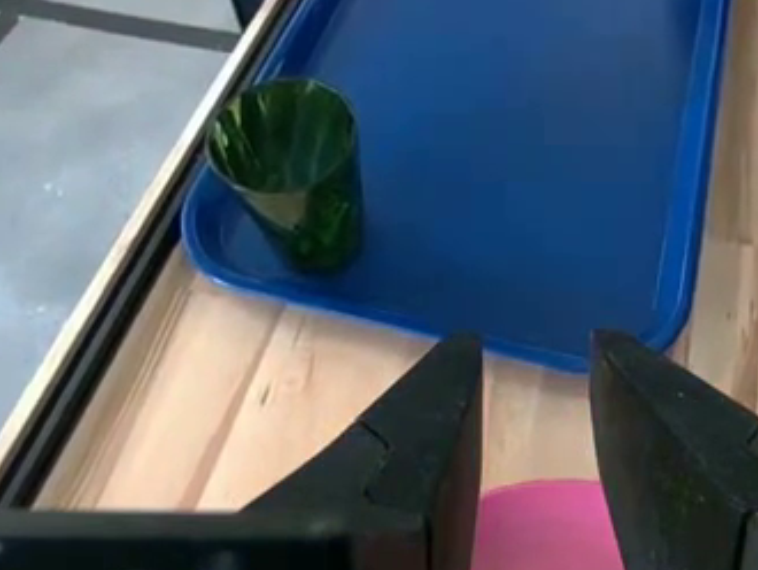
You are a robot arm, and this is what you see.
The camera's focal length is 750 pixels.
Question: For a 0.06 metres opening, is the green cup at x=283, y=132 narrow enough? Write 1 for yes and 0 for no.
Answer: 0

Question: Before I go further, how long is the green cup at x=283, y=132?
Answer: About 0.116 metres.

